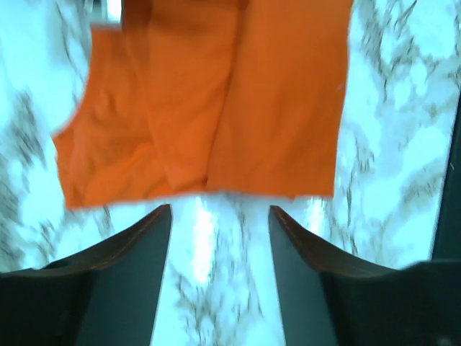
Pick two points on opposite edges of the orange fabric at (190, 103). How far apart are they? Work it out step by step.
True size ≈ 21.5 cm
Endpoints: (81, 103), (342, 103)
Size in pixels = 342 − 81 = 261 px
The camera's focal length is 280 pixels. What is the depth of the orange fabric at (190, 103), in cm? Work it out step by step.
Distance from the camera = focal length × true size / size in pixels = 280 × 21.5 / 261 = 23.1 cm
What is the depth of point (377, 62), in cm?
23.6
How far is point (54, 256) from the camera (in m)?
0.265
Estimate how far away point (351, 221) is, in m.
0.249
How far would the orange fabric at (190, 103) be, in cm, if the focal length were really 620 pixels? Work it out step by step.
Distance from the camera = focal length × true size / size in pixels = 620 × 21.5 / 261 = 51.1 cm
